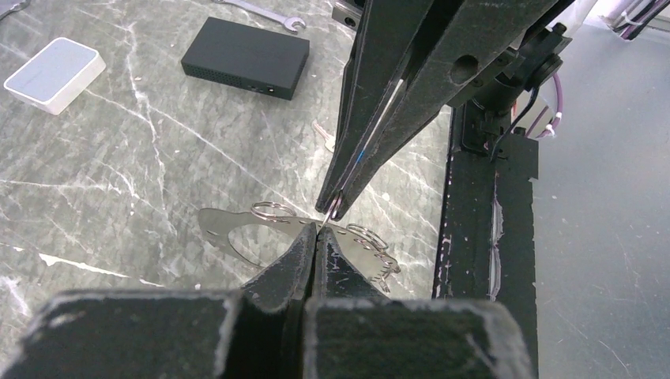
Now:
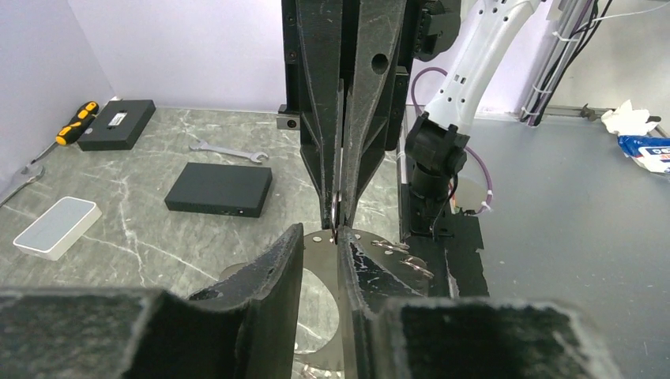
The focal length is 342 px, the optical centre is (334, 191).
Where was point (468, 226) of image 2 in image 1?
[525, 150]
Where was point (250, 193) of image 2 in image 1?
[282, 69]
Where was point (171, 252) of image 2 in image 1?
[189, 126]
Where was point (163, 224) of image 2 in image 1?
[179, 91]
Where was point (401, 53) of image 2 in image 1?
moved
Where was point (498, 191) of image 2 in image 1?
[568, 115]
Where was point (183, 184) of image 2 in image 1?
[203, 44]
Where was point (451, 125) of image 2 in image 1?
[558, 25]
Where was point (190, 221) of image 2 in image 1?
[210, 92]
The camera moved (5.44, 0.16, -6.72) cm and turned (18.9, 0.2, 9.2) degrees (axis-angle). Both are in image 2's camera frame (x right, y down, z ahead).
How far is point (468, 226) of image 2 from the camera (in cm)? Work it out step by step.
Same point in image 1: (525, 150)
Lens distortion: small
Corrected for the turn = (525, 150) rotated by (-18.9, -0.2, -9.2) degrees = (524, 233)
Parallax in x = 524 − 468 = 56 px
Pixels from centre = 524 − 334 = 190 px
Depth = (focal length × move right − pixels from centre × move ahead) / parallax = (342 × 5.44 − 190 × (-6.72)) / 56 = (1860.48 − (-1276.8)) / 56 = 3137.28 / 56 = 56.0 cm
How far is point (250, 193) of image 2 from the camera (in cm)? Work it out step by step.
Same point in image 1: (282, 69)
Lens distortion: small
Corrected for the turn = (282, 69) rotated by (-18.9, -0.2, -9.2) degrees = (275, 195)
Parallax in x = 275 − 250 = 25 px
Pixels from centre = 275 − 334 = -59 px
Depth = (focal length × move right − pixels from centre × move ahead) / parallax = (342 × 5.44 − (-59) × (-6.72)) / 25 = (1860.48 − 396.48) / 25 = 1464 / 25 = 58.6 cm
